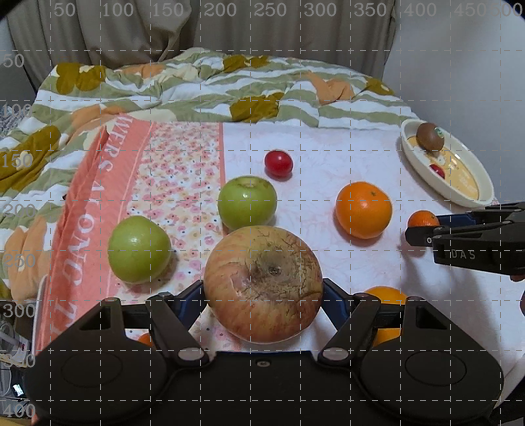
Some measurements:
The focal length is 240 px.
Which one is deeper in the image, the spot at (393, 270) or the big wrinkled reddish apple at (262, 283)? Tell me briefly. the spot at (393, 270)
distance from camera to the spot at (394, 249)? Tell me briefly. Depth: 9.0 inches.
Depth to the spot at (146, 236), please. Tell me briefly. The camera is 6.7 inches from the spot at (146, 236).
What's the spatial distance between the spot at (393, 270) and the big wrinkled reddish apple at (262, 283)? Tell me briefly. About 6.4 inches apart.
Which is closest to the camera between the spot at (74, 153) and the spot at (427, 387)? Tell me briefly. The spot at (427, 387) is closest.
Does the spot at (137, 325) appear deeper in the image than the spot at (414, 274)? no
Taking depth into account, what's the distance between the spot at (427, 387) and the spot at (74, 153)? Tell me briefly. Estimated: 30.7 inches.
